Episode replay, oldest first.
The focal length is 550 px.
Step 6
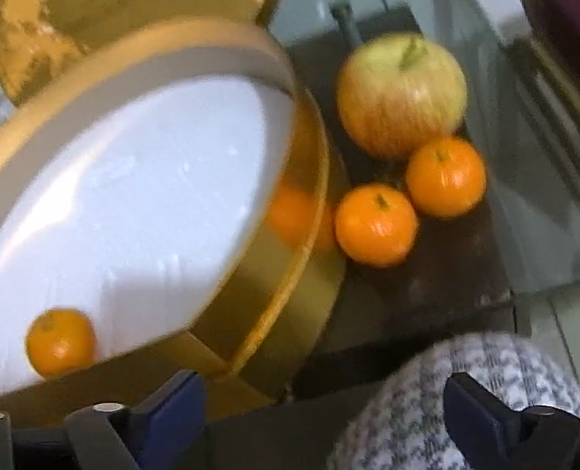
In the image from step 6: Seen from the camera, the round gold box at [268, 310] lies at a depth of 253mm.
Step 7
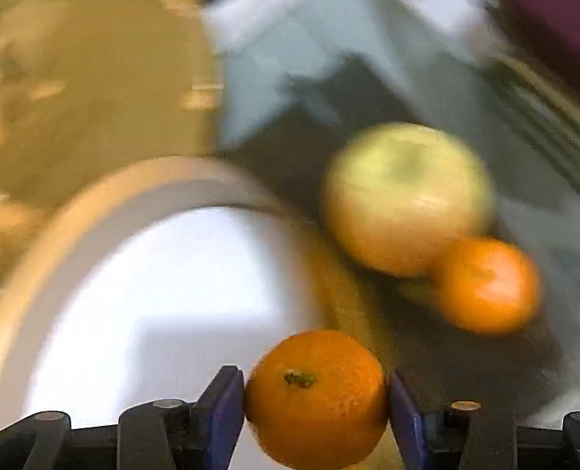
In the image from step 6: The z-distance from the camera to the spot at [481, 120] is 406mm.
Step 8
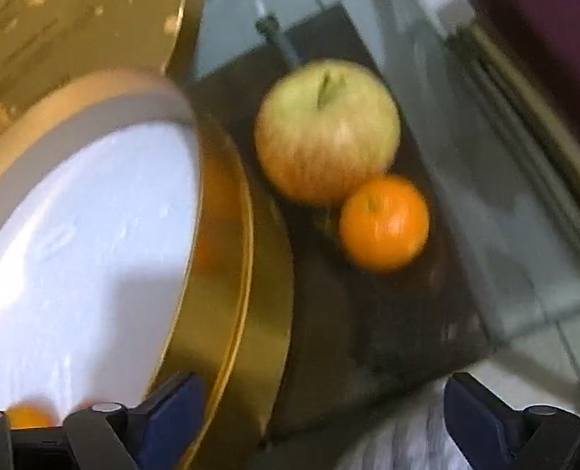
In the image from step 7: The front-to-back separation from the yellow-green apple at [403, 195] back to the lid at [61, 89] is 183mm.
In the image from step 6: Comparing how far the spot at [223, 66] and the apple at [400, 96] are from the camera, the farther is the spot at [223, 66].
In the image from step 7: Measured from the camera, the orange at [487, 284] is 241mm away.
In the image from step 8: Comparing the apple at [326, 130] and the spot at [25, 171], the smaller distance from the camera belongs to the apple at [326, 130].
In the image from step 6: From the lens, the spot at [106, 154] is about 474mm away.
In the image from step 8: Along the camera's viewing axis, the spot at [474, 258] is 323mm out.
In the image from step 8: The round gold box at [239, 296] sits 250mm from the camera.
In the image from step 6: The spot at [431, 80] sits 304mm from the camera.
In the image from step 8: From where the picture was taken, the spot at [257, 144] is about 301mm away.
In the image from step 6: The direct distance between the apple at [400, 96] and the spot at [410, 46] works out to 37mm.
